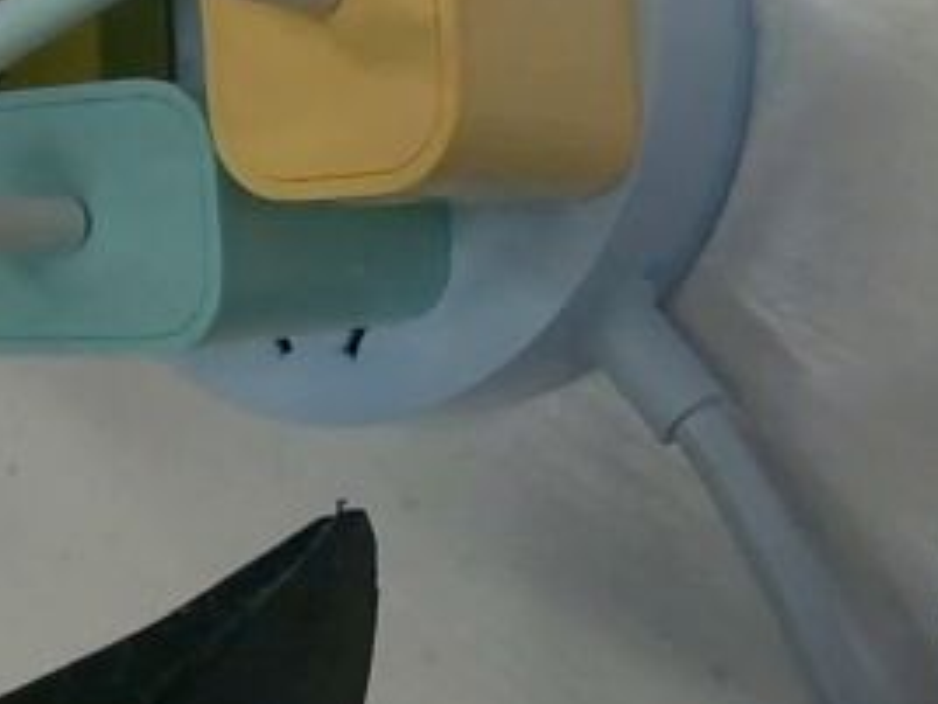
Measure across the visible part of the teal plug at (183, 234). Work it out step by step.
Real span ≈ 2.5 cm
Edge pixels: (183, 92), (183, 348)
Span in pixels = 348 - 92 = 256 px
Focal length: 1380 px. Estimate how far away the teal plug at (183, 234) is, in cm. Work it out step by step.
Depth = focal length · real span / span in pixels = 1380 · 2.5 / 256 = 13.5 cm
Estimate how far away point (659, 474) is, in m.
0.193
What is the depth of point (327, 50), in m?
0.123
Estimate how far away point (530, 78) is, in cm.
13.1
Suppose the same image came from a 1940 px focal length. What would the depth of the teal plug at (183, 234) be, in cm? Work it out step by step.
Depth = focal length · real span / span in pixels = 1940 · 2.5 / 256 = 18.9 cm
